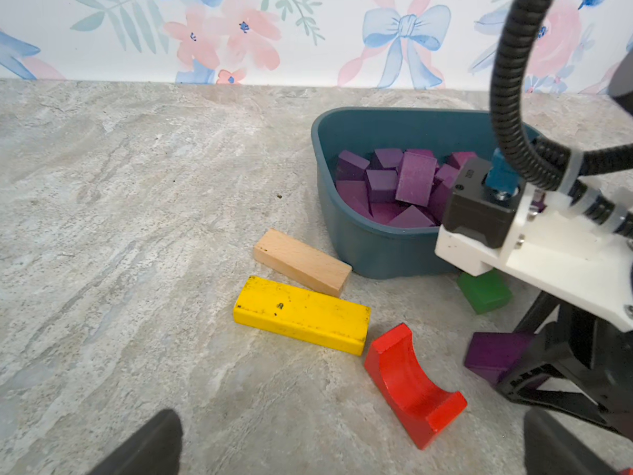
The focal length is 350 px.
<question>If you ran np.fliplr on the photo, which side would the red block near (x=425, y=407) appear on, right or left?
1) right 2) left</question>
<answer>2</answer>
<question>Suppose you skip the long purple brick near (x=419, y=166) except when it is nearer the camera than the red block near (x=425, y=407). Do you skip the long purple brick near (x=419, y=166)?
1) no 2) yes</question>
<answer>2</answer>
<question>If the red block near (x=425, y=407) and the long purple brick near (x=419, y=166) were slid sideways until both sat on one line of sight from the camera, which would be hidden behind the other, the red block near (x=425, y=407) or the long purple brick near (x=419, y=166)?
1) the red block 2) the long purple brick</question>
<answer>2</answer>
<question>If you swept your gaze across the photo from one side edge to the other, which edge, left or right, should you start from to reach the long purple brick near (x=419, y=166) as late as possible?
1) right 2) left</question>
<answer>2</answer>
